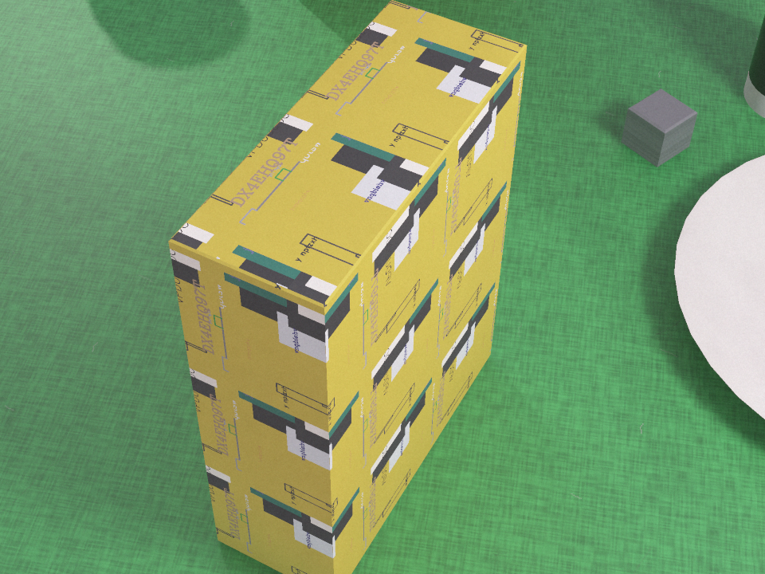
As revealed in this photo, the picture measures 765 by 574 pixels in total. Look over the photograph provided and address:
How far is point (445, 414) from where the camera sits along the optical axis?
24.38 inches

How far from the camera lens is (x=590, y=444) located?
2.044 feet

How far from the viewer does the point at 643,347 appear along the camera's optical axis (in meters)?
0.66

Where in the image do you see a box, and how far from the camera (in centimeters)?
(349, 287), 43.1 centimeters

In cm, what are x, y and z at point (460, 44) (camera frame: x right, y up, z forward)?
(3.2, 9.8, 51.0)

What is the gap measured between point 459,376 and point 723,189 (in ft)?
0.69

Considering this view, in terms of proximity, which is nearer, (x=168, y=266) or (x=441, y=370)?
(x=441, y=370)

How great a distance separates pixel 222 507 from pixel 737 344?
10.89 inches

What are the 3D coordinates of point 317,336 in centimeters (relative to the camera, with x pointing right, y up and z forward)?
(-2.2, -1.7, 43.0)

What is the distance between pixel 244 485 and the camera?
0.53 m

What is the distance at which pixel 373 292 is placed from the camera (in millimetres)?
455

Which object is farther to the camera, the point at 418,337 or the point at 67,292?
the point at 67,292

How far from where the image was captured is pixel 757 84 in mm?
781

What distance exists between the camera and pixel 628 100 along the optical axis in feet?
2.62

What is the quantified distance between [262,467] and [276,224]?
0.12m

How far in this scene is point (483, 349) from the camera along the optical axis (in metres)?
0.64

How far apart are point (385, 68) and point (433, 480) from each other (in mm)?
211

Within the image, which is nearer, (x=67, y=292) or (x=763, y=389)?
(x=763, y=389)
